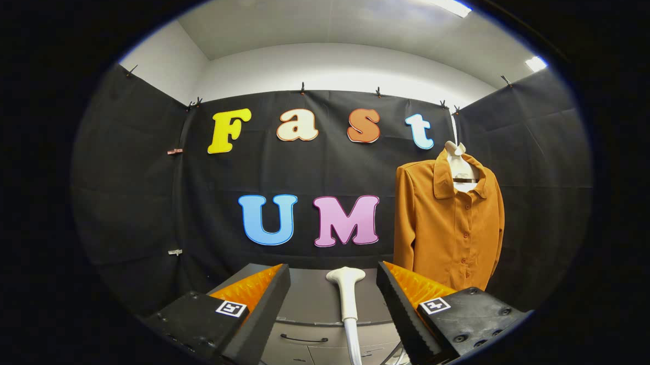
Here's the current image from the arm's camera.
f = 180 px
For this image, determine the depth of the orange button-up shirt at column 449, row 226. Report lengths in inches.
15.2 inches
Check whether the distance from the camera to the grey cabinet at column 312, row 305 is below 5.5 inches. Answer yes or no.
No
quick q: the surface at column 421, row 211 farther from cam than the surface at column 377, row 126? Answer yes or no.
No
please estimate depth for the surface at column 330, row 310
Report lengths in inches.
12.2 inches
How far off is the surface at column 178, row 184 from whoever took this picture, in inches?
32.7 inches
